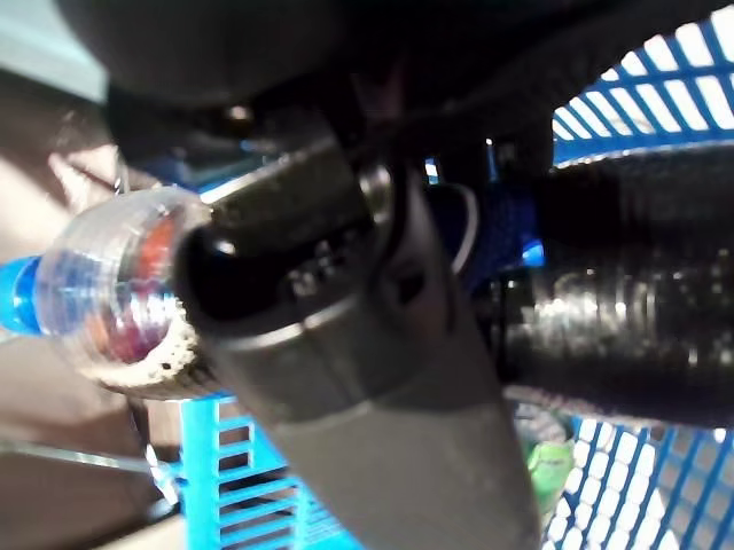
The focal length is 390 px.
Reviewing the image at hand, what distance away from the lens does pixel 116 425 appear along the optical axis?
55.1cm

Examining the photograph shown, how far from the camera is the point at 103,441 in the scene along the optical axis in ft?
1.78

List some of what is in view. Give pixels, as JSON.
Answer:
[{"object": "bottle", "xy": [109, 288]}]
